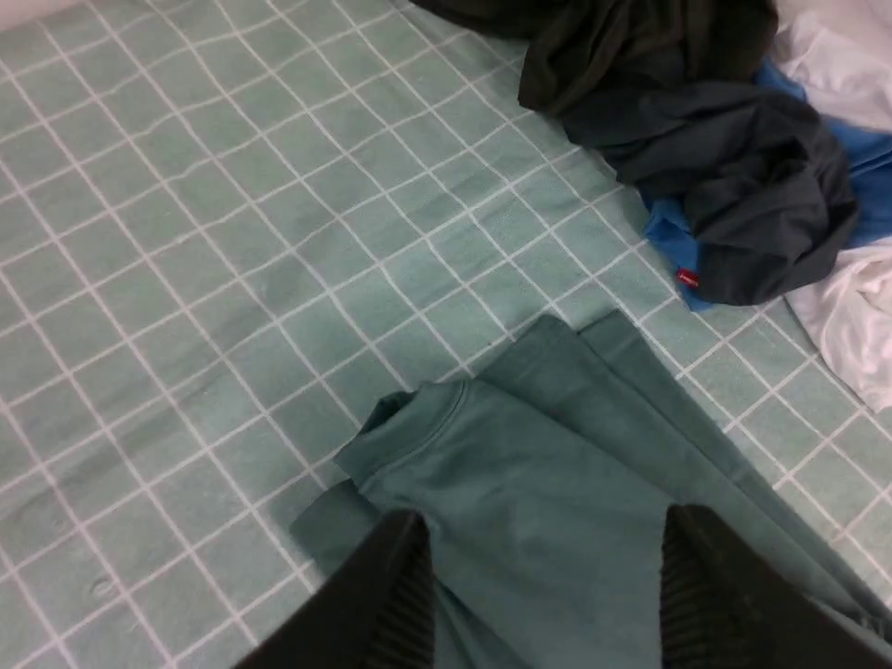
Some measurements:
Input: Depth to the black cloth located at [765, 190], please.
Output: 54.8 cm
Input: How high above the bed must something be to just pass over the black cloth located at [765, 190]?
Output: 9.0 cm
